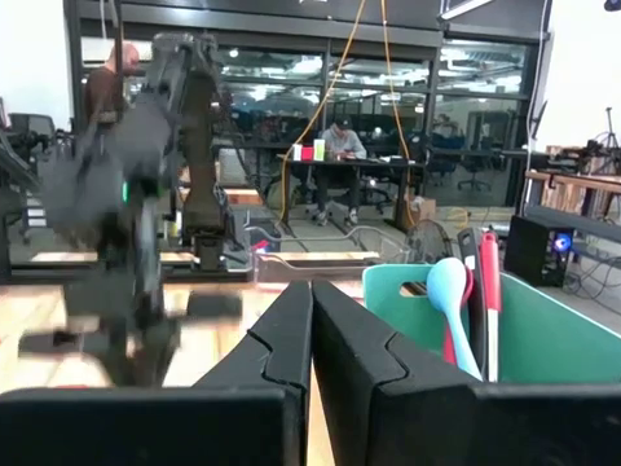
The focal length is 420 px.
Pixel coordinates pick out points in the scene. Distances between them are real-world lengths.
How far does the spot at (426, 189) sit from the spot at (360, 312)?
They're about 5089 mm apart.
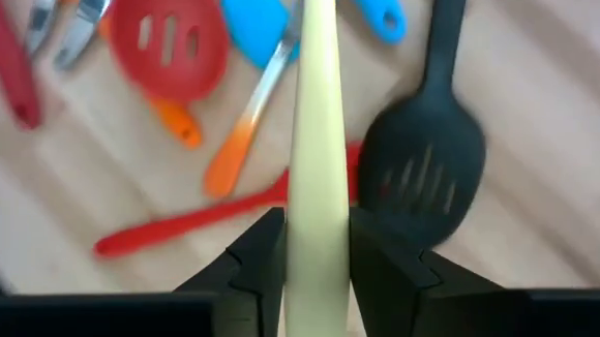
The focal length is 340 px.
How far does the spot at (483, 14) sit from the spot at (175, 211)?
They're about 247 mm apart.
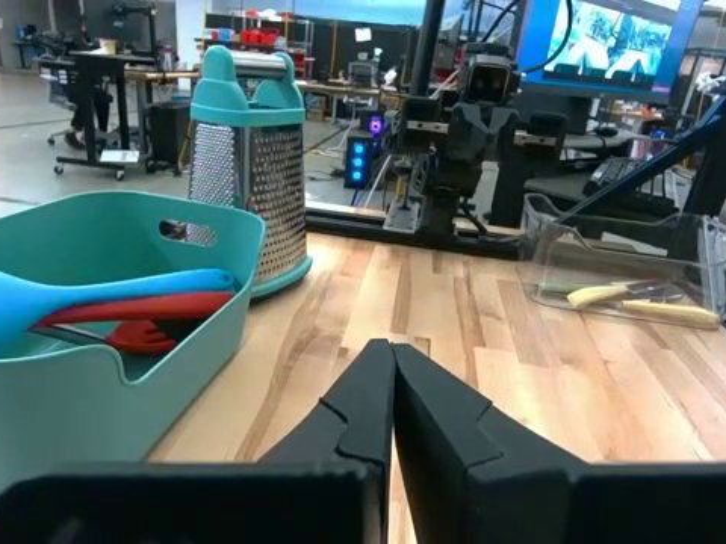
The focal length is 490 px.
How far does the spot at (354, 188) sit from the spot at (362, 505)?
They're about 3626 mm apart.
